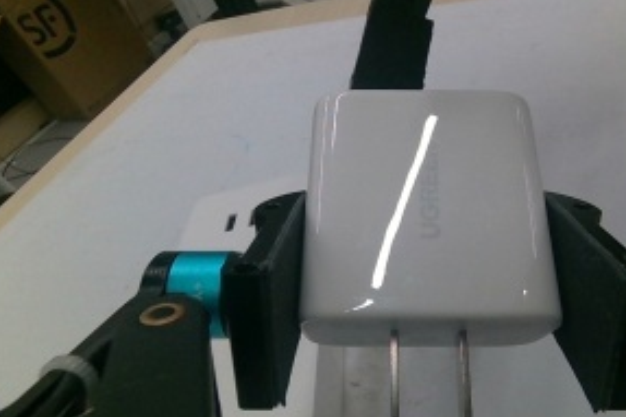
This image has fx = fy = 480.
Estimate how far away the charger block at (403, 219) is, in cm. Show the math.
Physical span: about 4.1 cm
Endpoints: (306, 219), (546, 219)
Apparent span = 546 - 306 = 240 px
Depth = focal length * physical span / apparent span = 480 * 4.1 / 240 = 8.2 cm
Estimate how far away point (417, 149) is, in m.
0.085
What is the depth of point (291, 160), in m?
0.336
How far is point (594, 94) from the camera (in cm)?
29.4
